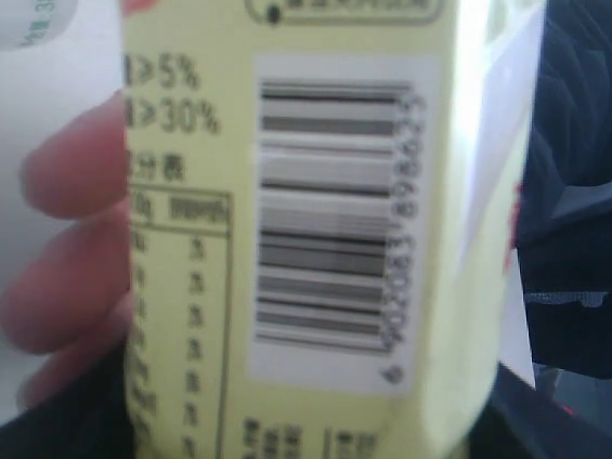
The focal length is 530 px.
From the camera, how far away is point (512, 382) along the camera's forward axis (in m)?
0.08

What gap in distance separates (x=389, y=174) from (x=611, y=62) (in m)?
0.42

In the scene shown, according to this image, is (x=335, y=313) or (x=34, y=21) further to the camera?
(x=34, y=21)

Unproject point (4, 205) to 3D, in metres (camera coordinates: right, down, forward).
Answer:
(-0.095, -0.008, 0.170)

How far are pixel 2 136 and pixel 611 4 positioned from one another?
420 mm

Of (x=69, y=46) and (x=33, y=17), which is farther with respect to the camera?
(x=69, y=46)

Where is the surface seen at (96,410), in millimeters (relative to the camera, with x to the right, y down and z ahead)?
(-28, 24, 72)

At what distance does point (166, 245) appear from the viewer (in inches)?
2.47

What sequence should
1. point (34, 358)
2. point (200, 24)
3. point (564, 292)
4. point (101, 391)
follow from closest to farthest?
point (200, 24) → point (101, 391) → point (34, 358) → point (564, 292)

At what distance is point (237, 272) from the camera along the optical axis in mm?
61

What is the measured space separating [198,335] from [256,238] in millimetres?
14

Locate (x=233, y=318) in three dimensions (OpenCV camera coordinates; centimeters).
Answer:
(-0.8, 1.0, 6.2)

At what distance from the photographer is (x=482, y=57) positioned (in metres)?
0.06

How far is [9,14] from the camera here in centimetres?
12.4

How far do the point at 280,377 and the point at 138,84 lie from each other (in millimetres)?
37

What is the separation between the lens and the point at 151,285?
65mm

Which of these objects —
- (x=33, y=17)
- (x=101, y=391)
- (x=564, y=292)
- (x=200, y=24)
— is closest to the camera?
(x=200, y=24)

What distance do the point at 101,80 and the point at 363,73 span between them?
0.552 ft

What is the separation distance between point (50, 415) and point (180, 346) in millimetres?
22

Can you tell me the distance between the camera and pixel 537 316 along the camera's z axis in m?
0.87

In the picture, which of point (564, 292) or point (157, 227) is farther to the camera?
point (564, 292)

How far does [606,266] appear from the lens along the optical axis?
0.68 m

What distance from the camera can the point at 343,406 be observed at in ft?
0.20
